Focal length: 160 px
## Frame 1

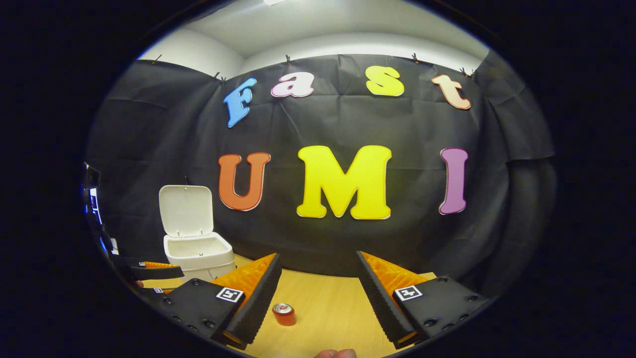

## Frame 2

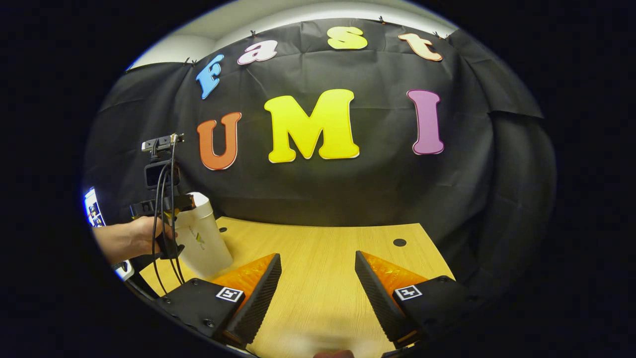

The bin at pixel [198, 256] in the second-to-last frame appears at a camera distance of 25.2 centimeters.
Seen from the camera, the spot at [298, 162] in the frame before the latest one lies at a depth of 60.8 centimeters.
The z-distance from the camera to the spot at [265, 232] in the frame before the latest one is 63.3 centimeters.
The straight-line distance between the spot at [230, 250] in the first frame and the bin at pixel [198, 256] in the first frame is 10.3 centimeters.
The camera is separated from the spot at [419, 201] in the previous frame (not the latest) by 48.7 centimeters.
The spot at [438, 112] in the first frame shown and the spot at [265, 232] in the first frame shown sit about 101.4 centimeters from each other.
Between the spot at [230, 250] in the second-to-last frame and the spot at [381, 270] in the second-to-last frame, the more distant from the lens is the spot at [230, 250] in the second-to-last frame.
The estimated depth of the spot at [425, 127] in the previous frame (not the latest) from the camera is 51.6 centimeters.
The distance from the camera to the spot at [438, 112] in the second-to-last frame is 51.0 centimeters.
